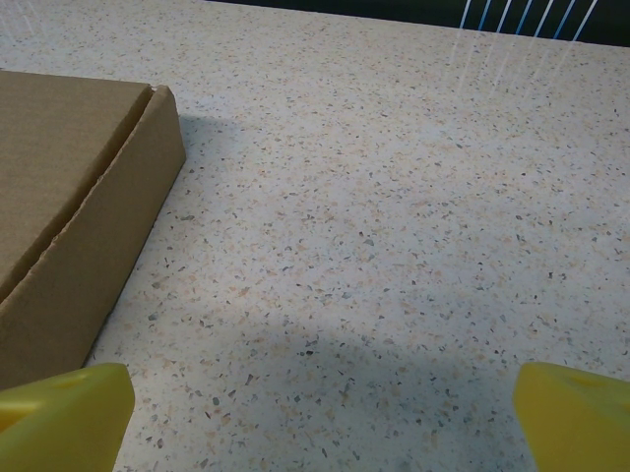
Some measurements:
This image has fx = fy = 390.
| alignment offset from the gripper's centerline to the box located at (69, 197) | Left by 10.0 centimeters, up by 2.0 centimeters |
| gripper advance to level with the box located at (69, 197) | 7.5 centimeters |
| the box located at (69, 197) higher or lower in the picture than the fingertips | Higher |
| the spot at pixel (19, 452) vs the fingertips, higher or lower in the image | Lower |
